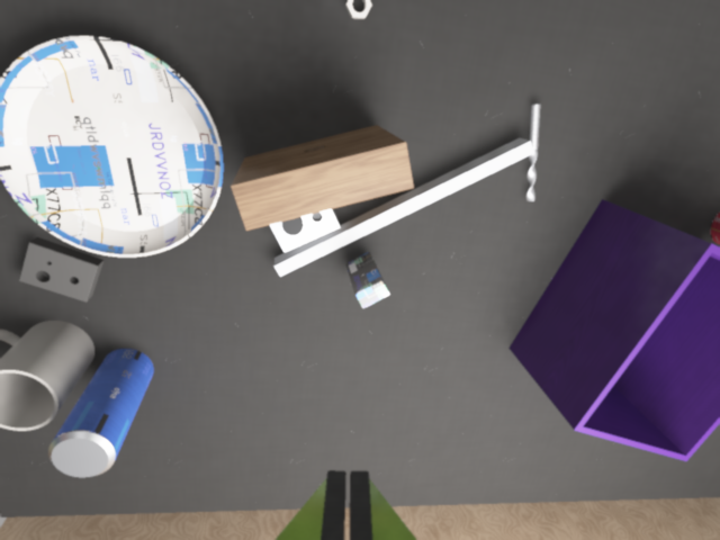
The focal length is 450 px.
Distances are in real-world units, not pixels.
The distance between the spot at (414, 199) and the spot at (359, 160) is 13.2 centimeters.
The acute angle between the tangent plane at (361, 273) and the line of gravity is 0 degrees.
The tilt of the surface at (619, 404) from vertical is 0 degrees.
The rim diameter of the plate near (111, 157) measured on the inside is 18.5 centimeters.
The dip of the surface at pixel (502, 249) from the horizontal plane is 0 degrees.
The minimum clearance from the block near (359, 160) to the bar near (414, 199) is 4.2 centimeters.
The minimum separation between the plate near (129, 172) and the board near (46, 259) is 1.9 centimeters.
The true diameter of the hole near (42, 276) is 1.3 centimeters.
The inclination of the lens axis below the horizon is 65 degrees.
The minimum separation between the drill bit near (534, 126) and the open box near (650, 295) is 8.1 centimeters.
